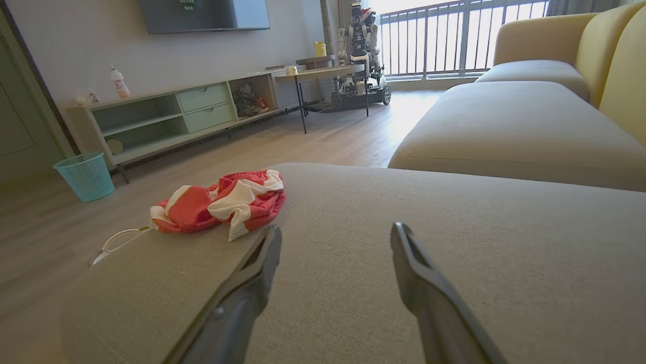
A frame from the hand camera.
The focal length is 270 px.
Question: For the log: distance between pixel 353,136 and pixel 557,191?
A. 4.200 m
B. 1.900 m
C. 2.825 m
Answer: B. 1.900 m

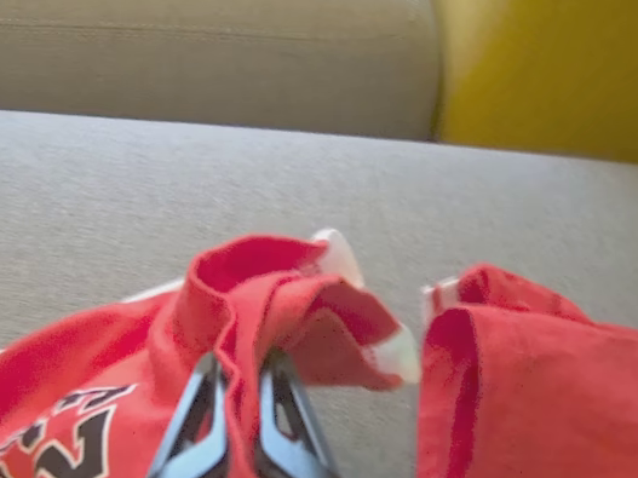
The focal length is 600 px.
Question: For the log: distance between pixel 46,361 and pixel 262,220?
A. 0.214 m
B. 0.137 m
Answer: B. 0.137 m

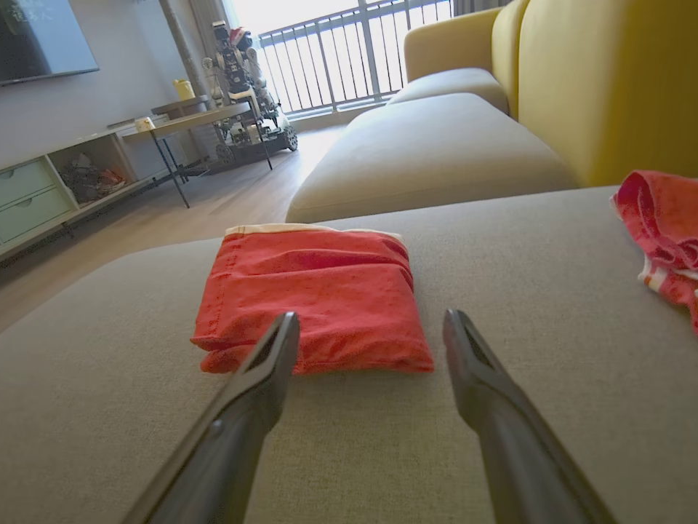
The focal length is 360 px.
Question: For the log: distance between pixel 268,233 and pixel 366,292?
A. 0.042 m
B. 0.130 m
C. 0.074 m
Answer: B. 0.130 m

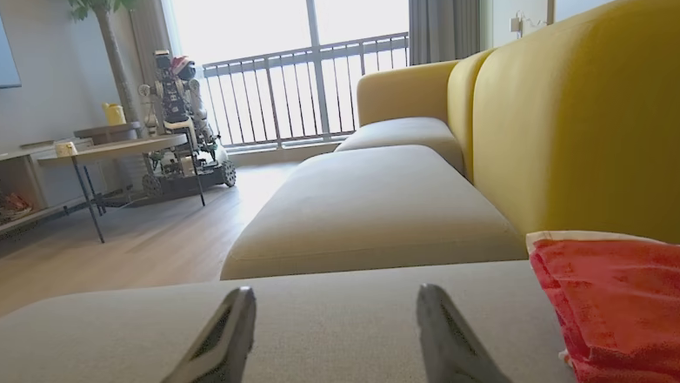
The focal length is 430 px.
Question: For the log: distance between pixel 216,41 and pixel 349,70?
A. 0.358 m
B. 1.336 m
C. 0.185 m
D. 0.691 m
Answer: B. 1.336 m

